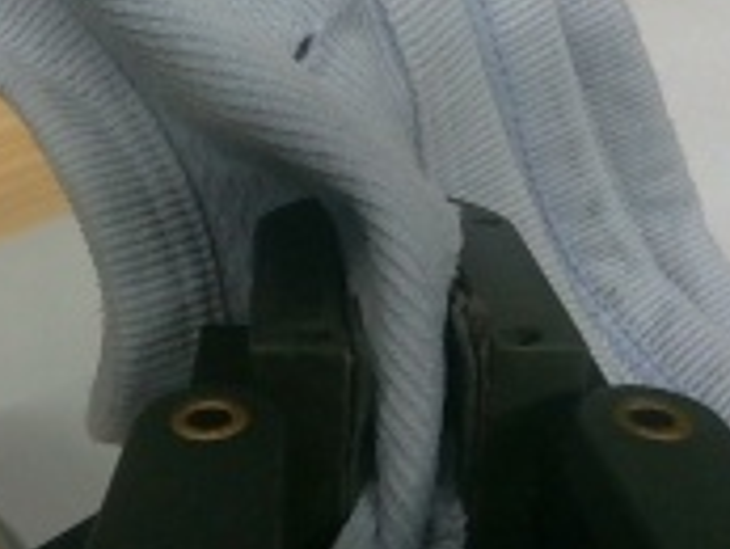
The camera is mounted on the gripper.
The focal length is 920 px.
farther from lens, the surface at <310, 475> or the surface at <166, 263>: The surface at <166, 263>
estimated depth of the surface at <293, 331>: 8.3 centimetres
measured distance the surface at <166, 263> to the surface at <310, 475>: 3.5 centimetres
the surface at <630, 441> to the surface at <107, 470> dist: 25.7 centimetres
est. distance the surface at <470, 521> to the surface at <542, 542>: 0.7 centimetres
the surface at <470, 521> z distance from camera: 8.6 centimetres
